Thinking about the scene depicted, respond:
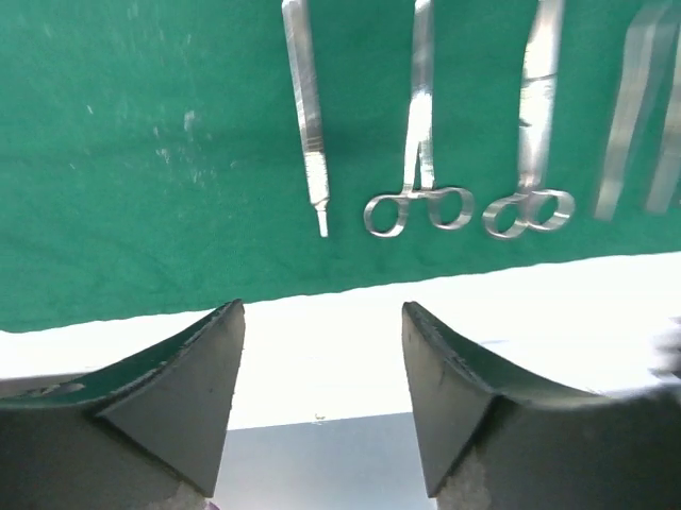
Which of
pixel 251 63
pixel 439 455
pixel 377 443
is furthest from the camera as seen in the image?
pixel 377 443

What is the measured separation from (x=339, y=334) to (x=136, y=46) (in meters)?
0.21

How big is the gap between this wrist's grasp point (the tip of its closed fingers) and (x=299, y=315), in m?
0.14

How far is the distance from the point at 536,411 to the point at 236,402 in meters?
0.32

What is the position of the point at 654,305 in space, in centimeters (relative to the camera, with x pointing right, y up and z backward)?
(24.9, -3.6, -32.6)

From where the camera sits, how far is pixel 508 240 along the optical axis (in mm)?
271

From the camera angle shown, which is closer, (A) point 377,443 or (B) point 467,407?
(B) point 467,407

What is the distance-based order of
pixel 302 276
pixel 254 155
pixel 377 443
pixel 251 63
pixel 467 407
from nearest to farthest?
1. pixel 467 407
2. pixel 251 63
3. pixel 254 155
4. pixel 302 276
5. pixel 377 443

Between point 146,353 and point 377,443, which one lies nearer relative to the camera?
point 146,353

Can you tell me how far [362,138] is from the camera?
0.740 ft

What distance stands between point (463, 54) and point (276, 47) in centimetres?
9.3

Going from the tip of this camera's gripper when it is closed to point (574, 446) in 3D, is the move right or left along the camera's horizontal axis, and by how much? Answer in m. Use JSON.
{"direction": "right", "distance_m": 0.032}

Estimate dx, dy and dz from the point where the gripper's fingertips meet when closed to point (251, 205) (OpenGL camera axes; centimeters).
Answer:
(-4.5, 4.8, -9.0)

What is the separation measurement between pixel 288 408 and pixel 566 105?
0.29 metres

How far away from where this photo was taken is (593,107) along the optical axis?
9.05 inches

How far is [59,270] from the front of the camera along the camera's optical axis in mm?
246

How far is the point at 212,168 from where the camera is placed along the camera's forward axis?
225 mm

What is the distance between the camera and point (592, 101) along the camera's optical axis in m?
0.23

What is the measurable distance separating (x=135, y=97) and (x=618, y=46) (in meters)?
0.25

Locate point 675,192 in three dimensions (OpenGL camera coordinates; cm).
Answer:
(21.6, 4.3, -26.5)

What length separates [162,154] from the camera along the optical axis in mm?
218

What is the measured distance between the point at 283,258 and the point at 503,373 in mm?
192

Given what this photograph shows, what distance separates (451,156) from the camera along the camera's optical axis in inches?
9.32

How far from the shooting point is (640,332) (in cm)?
34.2

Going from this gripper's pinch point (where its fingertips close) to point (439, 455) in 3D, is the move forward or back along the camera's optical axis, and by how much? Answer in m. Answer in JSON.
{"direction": "back", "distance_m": 0.051}

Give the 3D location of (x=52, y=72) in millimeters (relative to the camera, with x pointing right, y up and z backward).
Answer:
(-133, 87, -193)

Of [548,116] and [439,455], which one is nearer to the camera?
[439,455]
